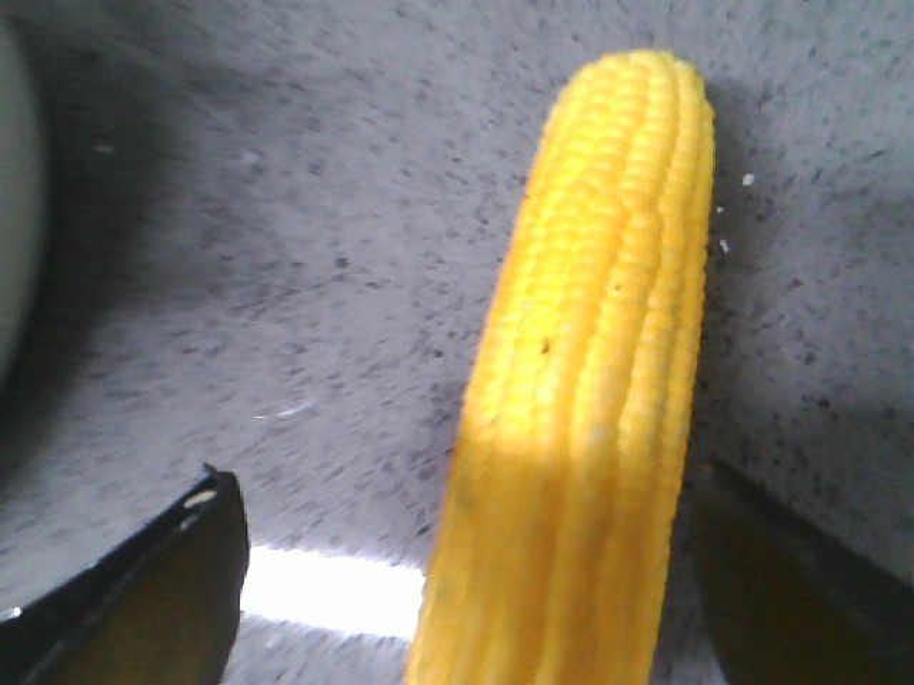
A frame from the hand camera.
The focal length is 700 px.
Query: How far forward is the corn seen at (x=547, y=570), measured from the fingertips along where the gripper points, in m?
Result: 0.010m
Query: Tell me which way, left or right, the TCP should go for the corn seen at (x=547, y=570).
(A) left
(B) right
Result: B
